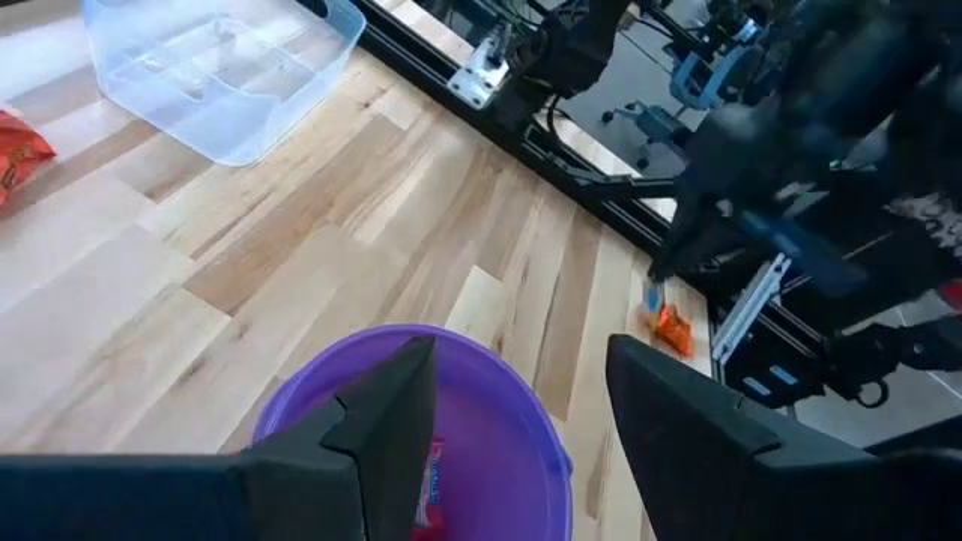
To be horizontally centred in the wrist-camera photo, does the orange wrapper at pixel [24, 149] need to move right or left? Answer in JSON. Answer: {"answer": "right"}
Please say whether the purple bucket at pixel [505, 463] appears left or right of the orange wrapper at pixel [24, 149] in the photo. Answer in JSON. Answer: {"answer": "right"}
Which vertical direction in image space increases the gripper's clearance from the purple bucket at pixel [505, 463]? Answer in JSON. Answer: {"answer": "up"}
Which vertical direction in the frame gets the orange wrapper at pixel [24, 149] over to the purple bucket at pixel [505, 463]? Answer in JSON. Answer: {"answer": "down"}
